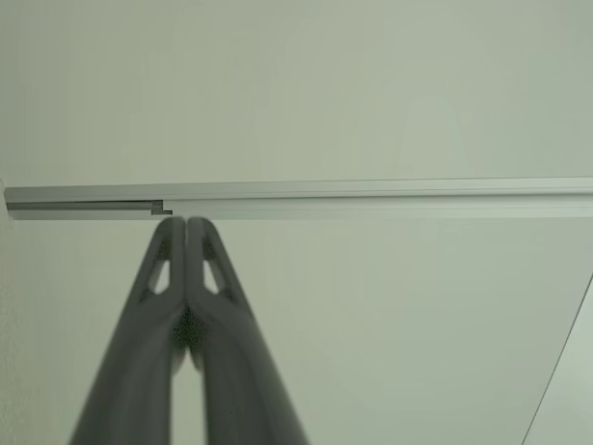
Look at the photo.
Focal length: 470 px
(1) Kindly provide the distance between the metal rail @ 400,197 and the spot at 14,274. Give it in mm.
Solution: 544 millimeters or so.
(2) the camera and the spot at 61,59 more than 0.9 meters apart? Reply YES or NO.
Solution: NO
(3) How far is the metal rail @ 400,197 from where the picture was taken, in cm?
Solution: Around 74.7 centimeters.
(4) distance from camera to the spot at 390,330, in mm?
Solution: It's 852 millimeters away.
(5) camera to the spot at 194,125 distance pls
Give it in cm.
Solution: The spot at 194,125 sits about 66.9 centimeters away.
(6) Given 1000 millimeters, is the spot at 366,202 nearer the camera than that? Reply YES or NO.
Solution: YES
